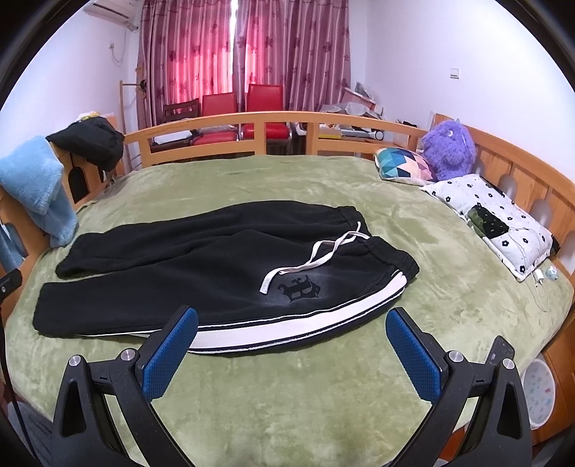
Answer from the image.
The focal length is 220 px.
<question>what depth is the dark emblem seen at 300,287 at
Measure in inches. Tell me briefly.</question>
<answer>Along the camera's viewing axis, the dark emblem seen at 300,287 is 16.6in out.</answer>
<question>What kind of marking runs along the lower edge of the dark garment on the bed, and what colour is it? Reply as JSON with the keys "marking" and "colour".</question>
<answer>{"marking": "stripe", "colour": "white"}</answer>
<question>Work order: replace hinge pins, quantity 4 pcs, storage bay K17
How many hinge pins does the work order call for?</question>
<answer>The work order calls for 4 pcs.</answer>
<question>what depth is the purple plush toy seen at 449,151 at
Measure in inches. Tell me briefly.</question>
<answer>The estimated depth of the purple plush toy seen at 449,151 from the camera is 35.1in.</answer>
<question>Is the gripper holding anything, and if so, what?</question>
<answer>The gripper isn't holding anything.</answer>
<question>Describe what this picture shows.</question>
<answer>An open gripper with blue pads faces a bed in a bedroom, where a dark garment is spread out on a pale green cover near some pillows and a fluffy purple item.</answer>
